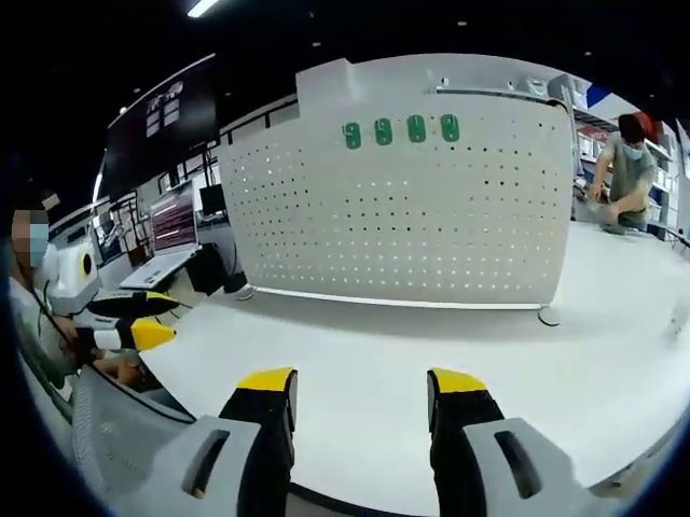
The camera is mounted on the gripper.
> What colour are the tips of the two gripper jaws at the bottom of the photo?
Yellow and black
> Distance to point (382, 95) exceeds distance to the white table near (453, 357) by how much in cm? Roughly is fine.
about 190 centimeters
> Estimate the real-world distance between point (184, 205) and point (382, 95). Use cm. Roughly is fine.
about 260 centimeters
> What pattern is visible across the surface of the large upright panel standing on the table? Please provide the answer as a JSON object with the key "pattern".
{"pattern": "rows of small holes"}
> Between the white table near (453, 357) and the white pegboard mounting plate near (431, 206), what's the distance in cm? Roughly is fine.
about 23 centimeters
> Order point (303, 98) and the white pegboard mounting plate near (431, 206) by distance to the camera: which is closest?
the white pegboard mounting plate near (431, 206)
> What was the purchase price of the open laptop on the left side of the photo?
The photo cannot show its price.
